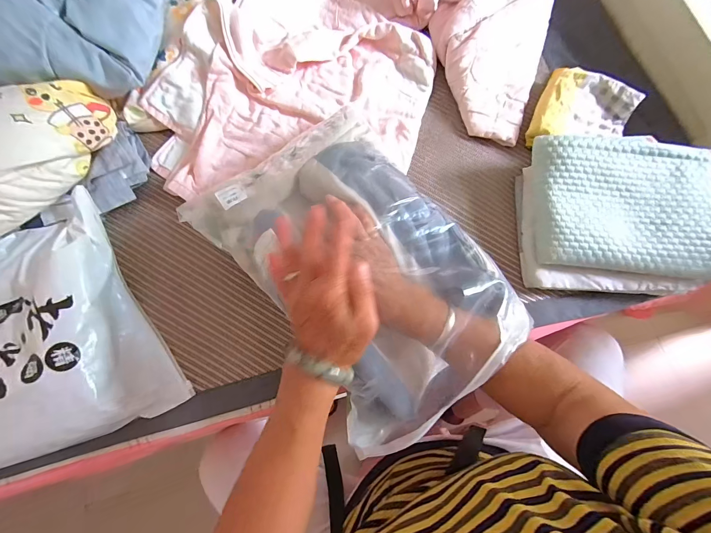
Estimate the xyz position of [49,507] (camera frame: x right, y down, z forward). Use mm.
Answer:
(-1155, 912, 1182)

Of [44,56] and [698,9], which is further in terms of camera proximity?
[698,9]

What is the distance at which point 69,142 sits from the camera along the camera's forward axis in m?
0.425

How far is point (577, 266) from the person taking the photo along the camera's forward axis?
46.4 centimetres

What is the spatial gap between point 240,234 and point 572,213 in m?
0.470

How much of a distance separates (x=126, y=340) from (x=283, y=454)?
0.341m

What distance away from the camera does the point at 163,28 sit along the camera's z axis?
0.489 m

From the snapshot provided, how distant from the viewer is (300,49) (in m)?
0.524

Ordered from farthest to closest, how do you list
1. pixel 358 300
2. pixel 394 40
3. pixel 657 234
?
1. pixel 394 40
2. pixel 657 234
3. pixel 358 300

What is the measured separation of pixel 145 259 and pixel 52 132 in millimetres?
200

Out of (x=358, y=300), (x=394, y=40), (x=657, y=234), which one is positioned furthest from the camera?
(x=394, y=40)

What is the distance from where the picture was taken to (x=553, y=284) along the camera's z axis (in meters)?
0.475

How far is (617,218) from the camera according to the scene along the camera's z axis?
0.454m

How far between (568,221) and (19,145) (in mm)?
745

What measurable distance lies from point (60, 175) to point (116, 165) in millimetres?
76

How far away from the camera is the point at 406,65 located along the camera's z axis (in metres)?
0.565

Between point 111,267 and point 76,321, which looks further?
point 111,267

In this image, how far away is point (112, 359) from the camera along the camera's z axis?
0.438 metres

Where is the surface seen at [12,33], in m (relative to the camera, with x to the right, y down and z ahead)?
(-0.442, -0.300, 0.403)

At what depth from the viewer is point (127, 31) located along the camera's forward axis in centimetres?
45.0

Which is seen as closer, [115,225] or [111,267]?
[111,267]

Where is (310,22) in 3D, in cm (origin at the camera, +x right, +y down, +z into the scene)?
(-8.6, -46.5, 59.7)

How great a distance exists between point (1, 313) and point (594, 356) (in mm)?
904
